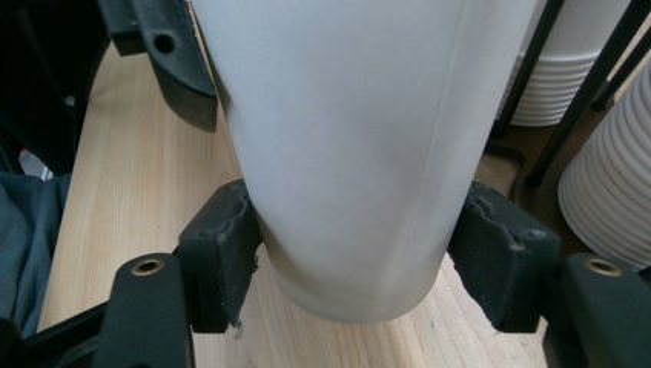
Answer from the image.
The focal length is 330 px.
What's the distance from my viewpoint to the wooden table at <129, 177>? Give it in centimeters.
25.9
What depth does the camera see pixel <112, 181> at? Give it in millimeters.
260
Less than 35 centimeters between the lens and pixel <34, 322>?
Yep
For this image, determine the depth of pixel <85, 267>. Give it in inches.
8.6
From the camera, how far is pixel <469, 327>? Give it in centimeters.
16.3
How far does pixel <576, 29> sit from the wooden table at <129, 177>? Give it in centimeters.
29.8
